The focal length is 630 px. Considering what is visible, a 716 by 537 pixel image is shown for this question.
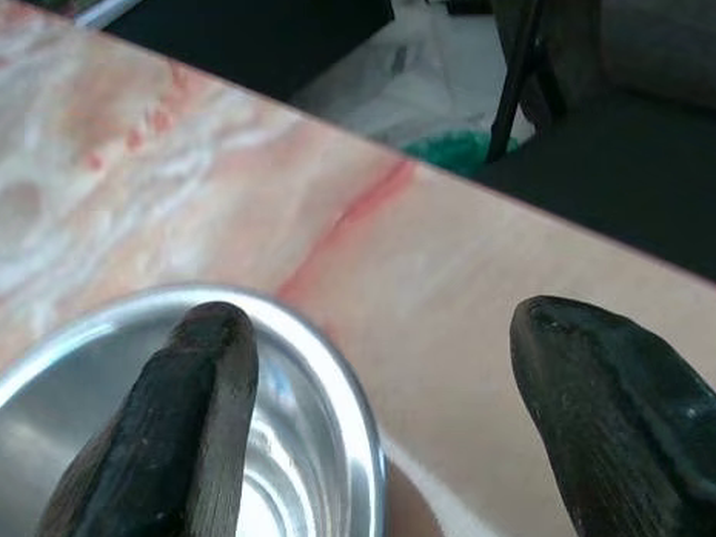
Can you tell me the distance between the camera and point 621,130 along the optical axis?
31.04 inches

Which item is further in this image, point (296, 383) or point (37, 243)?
point (37, 243)

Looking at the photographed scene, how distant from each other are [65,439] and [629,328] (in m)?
0.15

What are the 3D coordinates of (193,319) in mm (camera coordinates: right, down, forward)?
(-25, 8, 91)

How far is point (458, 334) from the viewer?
182mm

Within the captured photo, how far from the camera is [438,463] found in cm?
15.7

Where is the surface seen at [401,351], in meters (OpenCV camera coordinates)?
(0.012, 0.025, 0.184)

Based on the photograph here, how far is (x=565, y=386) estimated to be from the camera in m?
0.08

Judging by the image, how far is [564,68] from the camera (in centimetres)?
86.0

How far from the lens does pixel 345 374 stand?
5.35 inches

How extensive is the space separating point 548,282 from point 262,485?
0.327ft

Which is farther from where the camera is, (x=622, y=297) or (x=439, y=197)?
(x=439, y=197)

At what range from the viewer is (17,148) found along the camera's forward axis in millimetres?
372

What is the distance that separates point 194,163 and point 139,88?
114 millimetres

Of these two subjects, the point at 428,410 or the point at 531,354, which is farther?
the point at 428,410

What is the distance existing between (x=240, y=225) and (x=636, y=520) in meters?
0.20

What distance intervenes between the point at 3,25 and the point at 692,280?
2.098 feet

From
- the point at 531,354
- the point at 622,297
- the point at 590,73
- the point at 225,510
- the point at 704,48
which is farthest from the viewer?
the point at 590,73

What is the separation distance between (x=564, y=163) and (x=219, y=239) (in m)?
0.63

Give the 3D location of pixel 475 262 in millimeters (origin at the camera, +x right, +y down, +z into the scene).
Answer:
(36, -2, 198)

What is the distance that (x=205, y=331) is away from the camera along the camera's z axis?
0.271 ft

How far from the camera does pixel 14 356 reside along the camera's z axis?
0.24 metres

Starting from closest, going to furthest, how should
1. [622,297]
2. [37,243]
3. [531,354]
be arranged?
1. [531,354]
2. [622,297]
3. [37,243]
